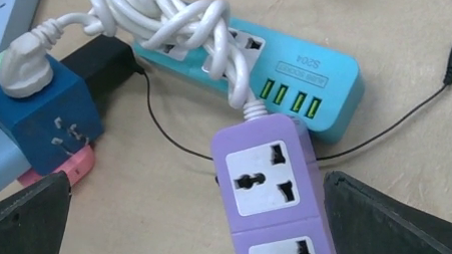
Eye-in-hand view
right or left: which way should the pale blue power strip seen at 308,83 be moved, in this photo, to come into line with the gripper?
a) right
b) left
b
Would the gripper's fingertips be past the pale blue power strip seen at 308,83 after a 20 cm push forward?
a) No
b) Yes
b
